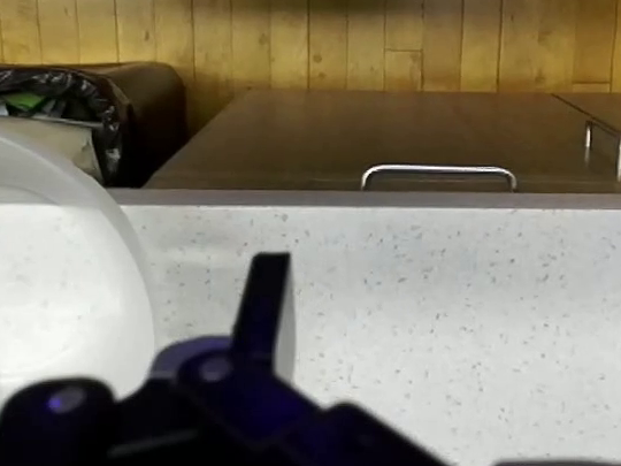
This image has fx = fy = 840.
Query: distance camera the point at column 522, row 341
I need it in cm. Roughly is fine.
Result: about 46 cm
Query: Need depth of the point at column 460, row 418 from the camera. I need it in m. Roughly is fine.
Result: about 0.48 m
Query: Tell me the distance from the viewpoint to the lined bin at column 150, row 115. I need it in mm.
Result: about 1084 mm
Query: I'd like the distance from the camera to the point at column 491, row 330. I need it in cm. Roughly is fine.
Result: about 46 cm
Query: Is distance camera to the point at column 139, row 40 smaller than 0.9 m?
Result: no
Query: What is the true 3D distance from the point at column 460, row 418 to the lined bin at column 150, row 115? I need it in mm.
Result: about 719 mm
